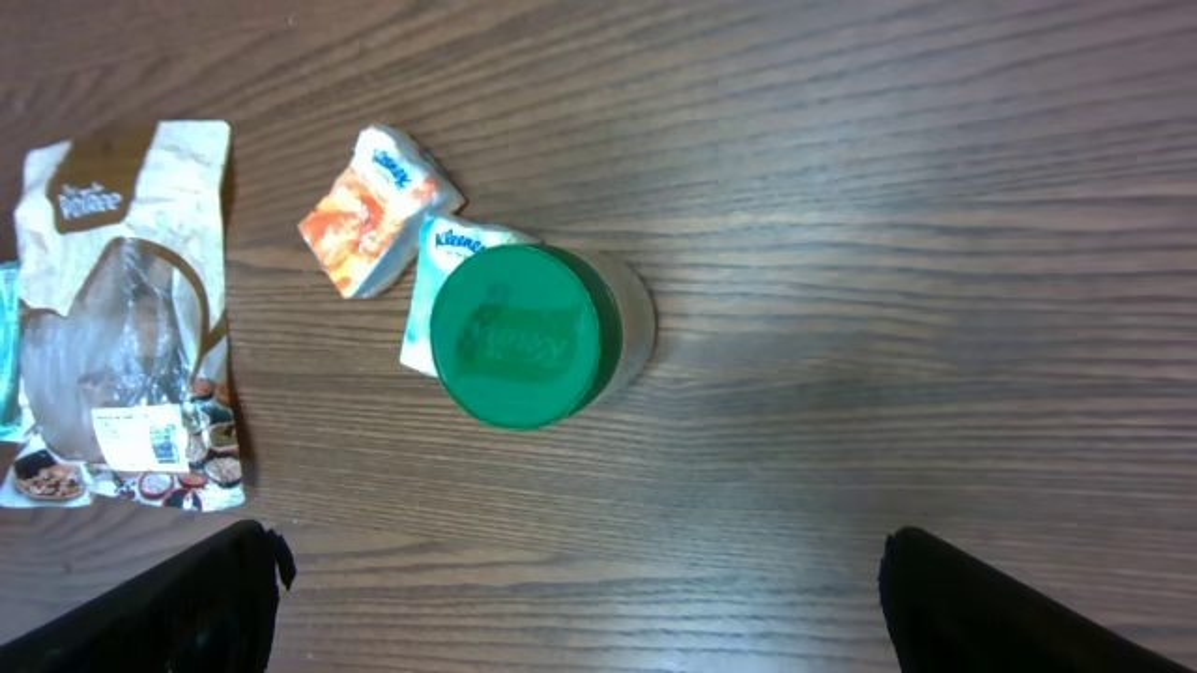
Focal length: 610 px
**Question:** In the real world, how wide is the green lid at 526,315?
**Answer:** Around 6.9 centimeters, I'd say.

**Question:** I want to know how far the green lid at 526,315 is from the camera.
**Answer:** It's roughly 20.8 centimeters from the lens.

